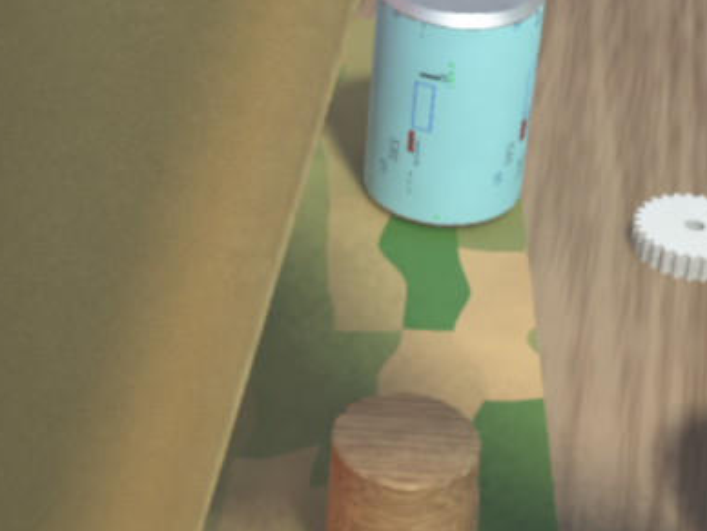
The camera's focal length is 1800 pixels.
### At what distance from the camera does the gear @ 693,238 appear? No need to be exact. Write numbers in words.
eighty-two centimetres

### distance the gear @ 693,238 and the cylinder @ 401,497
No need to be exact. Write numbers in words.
twenty-seven centimetres

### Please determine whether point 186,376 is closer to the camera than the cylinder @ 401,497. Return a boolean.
true

